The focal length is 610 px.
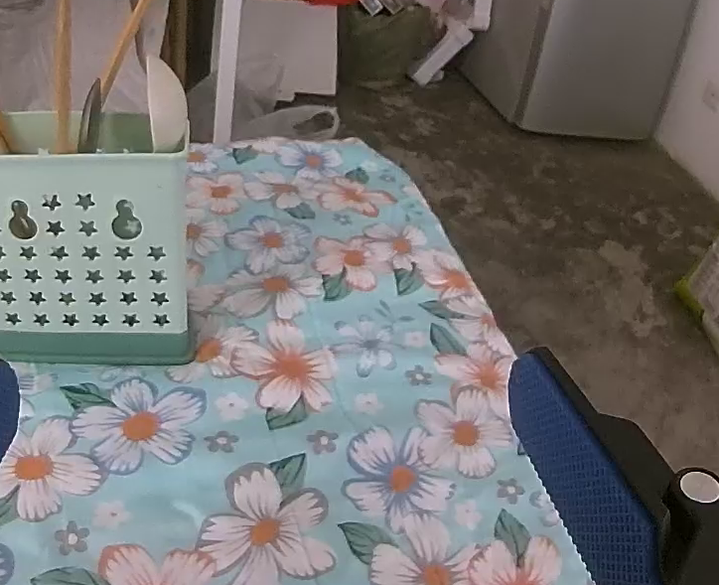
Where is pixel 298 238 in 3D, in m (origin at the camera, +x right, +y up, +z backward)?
(-0.048, 0.042, -0.478)

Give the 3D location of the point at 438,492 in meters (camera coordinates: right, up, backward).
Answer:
(0.047, -0.114, -0.334)

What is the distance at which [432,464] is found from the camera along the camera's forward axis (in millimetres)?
348

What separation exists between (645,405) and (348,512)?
0.998m

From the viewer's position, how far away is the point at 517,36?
183.7 centimetres

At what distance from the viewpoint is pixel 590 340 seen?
1.238 metres

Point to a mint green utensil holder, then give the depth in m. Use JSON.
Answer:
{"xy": [38, 246], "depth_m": 0.297}

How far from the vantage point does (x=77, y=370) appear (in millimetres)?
338

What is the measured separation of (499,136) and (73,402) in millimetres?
1790

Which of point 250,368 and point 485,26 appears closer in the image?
point 250,368

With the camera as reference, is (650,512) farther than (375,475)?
No

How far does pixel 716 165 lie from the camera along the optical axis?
185.3 centimetres

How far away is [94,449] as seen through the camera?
296 millimetres

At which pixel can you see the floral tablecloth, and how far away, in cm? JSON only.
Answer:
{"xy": [251, 485], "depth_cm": 30.7}

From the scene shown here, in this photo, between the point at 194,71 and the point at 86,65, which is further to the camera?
the point at 194,71

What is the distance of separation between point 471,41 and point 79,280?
211.0cm

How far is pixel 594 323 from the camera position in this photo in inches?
50.54

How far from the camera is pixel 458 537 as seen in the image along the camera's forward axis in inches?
12.43

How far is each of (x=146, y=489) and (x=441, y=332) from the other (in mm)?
237
